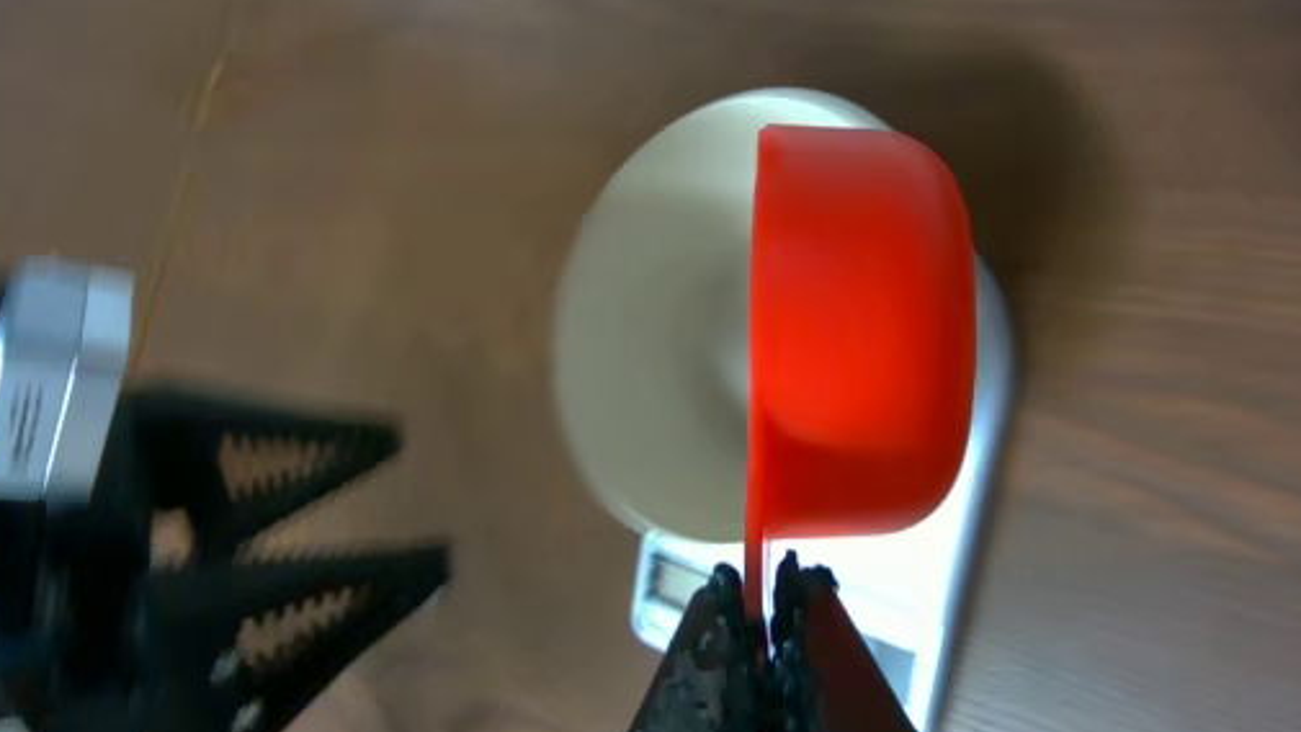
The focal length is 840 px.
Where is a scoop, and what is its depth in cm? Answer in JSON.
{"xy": [864, 256], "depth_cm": 9.9}
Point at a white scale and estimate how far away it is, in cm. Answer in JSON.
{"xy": [897, 601], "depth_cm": 32.8}
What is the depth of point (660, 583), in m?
0.400
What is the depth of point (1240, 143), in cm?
31.0
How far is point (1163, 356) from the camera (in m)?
0.311
